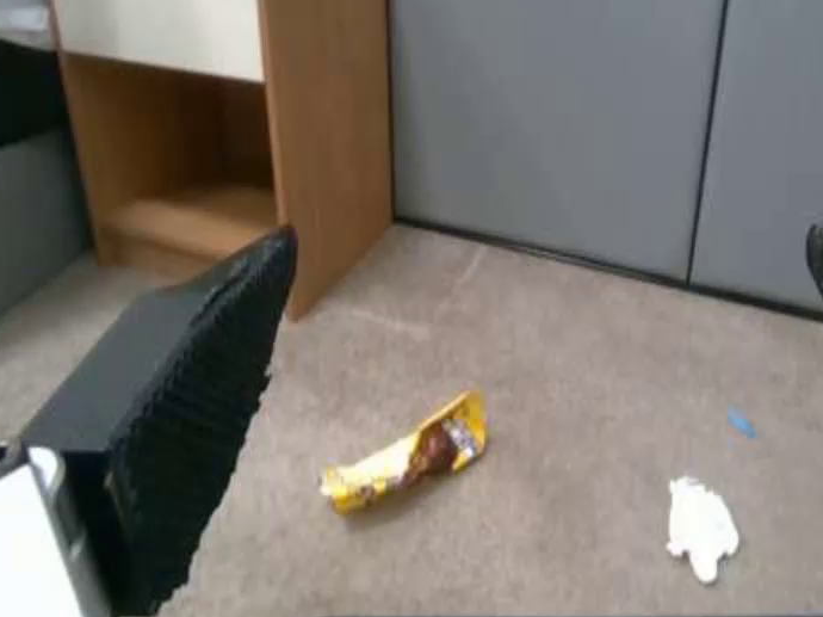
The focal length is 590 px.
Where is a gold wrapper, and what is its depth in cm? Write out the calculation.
Pixel: (449, 442)
Endpoints: (331, 503), (485, 418)
Apparent size = √((485 − 331)² + (503 − 418)²) = 176 px
Real size ≈ 18.5 cm
Depth = focal length × real size / apparent size = 590 × 18.5 / 176 = 62.0 cm
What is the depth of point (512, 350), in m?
0.846
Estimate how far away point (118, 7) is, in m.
0.812
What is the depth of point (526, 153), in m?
1.023
